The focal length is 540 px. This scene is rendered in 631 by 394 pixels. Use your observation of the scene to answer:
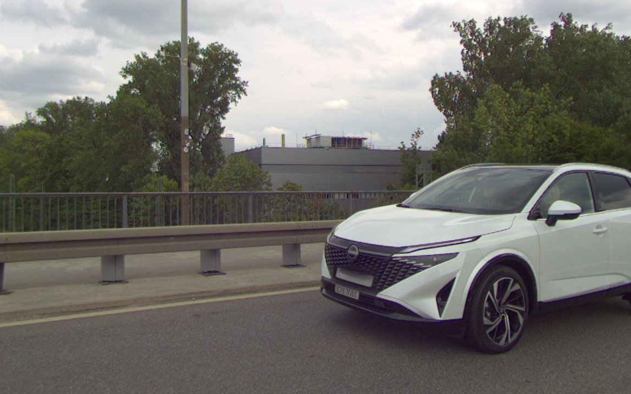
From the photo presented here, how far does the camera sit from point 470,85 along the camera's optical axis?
252 feet

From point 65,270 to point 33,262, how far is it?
0.86 meters

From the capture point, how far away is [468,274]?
474 cm

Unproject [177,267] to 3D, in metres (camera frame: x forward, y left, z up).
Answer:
(7.22, 1.88, -0.92)

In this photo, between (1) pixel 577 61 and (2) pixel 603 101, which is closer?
(2) pixel 603 101

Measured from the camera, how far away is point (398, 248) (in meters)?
5.16

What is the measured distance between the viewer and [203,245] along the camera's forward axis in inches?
280

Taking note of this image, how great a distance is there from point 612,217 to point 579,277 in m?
0.76

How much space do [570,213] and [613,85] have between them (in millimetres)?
76965

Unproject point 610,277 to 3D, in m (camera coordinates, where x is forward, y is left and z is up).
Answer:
(5.72, -2.94, -0.77)

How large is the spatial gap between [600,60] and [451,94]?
18914 millimetres

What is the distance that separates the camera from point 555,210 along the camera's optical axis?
5329 mm

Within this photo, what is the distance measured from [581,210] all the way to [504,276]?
124cm

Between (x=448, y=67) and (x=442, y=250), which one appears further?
(x=448, y=67)

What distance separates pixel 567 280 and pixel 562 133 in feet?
169

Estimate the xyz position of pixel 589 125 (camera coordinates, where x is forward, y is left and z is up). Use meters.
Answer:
(56.31, -27.26, 6.91)

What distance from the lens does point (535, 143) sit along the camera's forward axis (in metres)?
50.9

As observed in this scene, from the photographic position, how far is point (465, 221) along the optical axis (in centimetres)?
502

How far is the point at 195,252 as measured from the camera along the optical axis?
8508 mm

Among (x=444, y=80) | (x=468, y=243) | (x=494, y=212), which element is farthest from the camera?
(x=444, y=80)

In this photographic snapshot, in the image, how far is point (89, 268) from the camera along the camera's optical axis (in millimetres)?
6926

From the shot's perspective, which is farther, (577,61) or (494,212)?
(577,61)

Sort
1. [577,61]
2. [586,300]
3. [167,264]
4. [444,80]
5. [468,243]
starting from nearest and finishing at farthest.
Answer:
[468,243] < [586,300] < [167,264] < [577,61] < [444,80]
